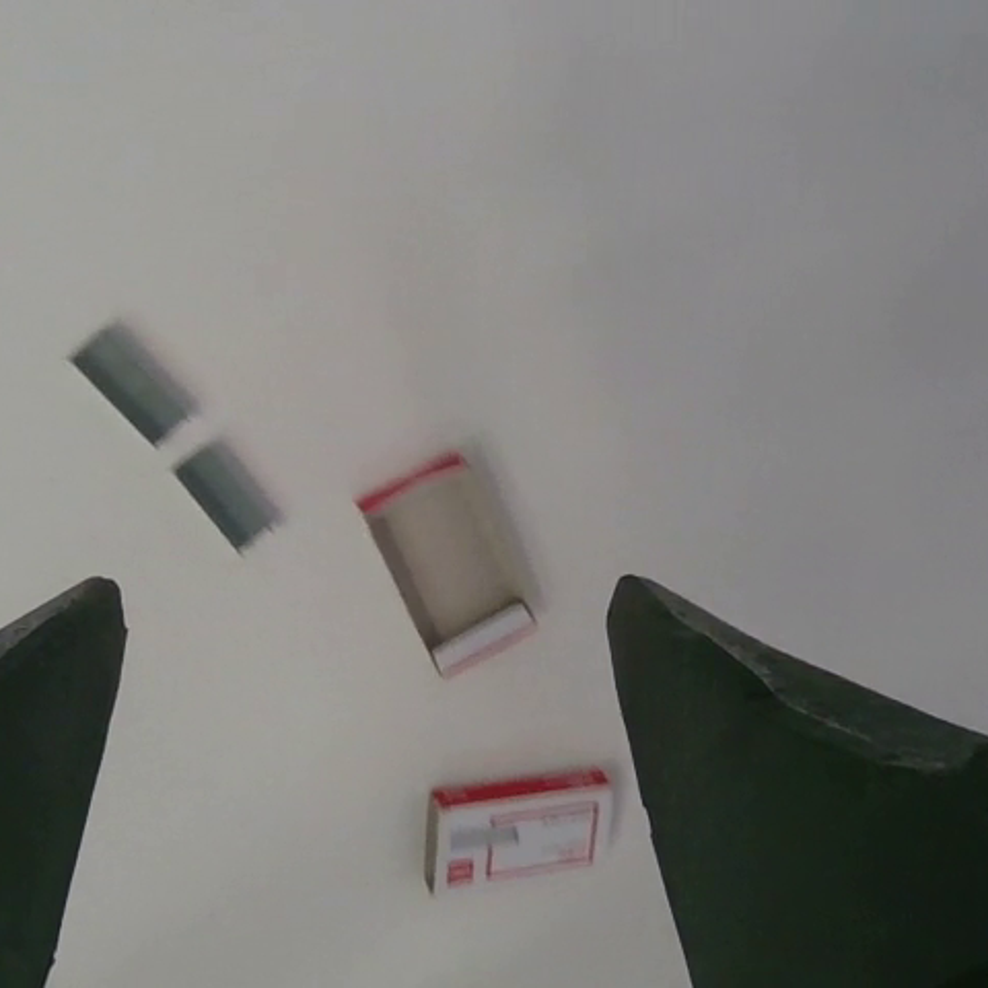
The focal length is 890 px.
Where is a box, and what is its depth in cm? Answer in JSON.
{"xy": [517, 828], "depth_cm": 32.1}
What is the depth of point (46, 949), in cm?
11.3
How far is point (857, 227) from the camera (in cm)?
30.5
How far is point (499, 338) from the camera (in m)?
0.28
